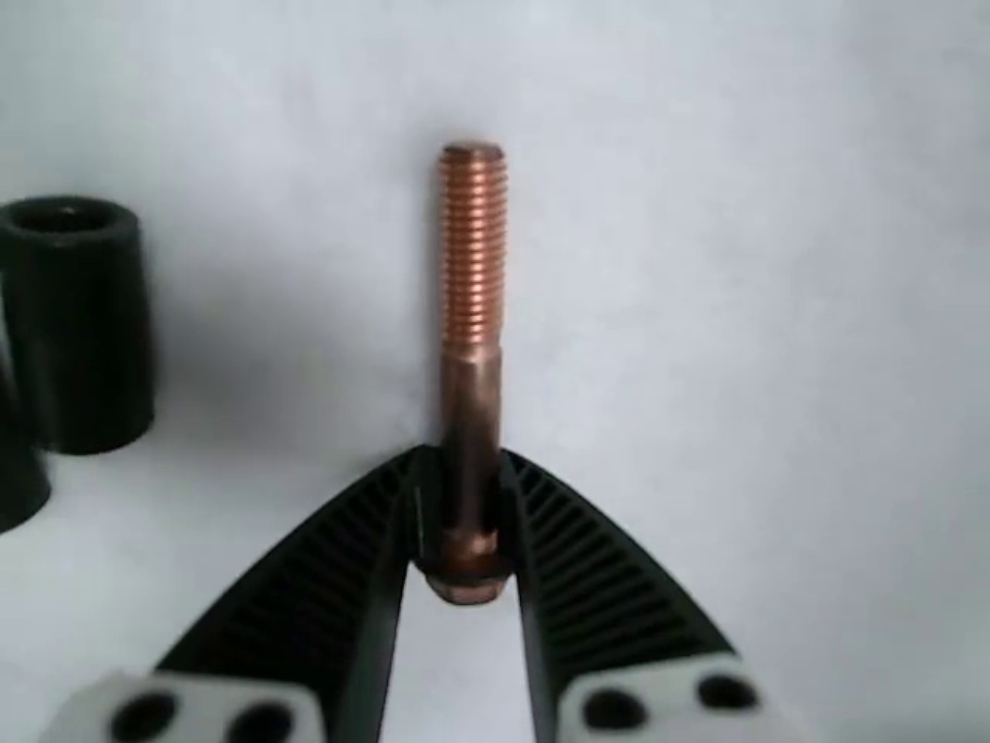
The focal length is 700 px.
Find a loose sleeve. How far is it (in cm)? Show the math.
Position in the image: (78, 318)
Opposite edges: (63, 195), (94, 453)
Apparent size = sqrt((94 - 63)**2 + (453 - 195)**2) = 260 px
Real size ~ 3.8 cm
Distance from the camera = focal length * real size / apparent size = 700 * 3.8 / 260 = 10.2 cm
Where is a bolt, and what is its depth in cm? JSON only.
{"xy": [467, 279], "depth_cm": 10.3}
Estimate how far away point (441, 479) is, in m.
0.121
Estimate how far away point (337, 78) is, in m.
0.092
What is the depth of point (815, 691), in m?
0.155
